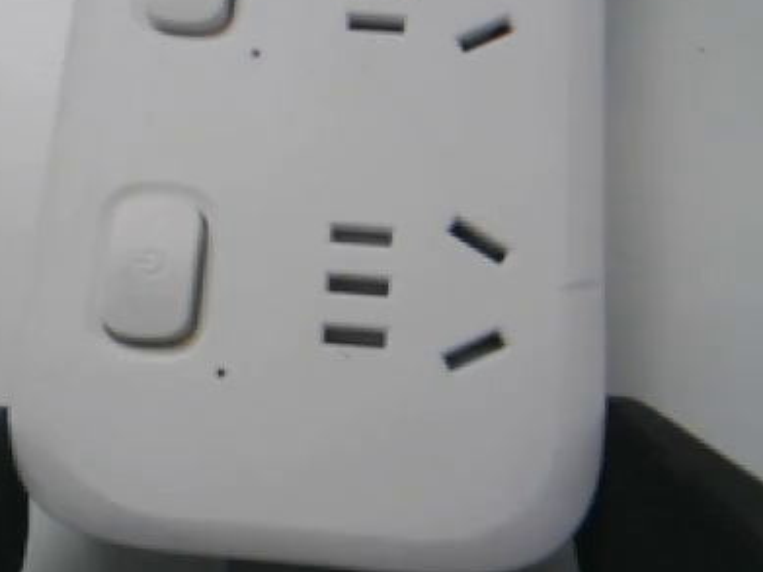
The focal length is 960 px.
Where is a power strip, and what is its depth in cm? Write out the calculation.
Pixel: (313, 336)
Edge pixels: (45, 202), (600, 202)
Apparent size = 600 - 45 = 555 px
Physical size ≈ 6.4 cm
Distance from the camera = focal length × physical size / apparent size = 960 × 6.4 / 555 = 11.1 cm
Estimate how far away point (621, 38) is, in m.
0.159
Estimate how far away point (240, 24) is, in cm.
11.4
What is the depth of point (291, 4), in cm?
11.5
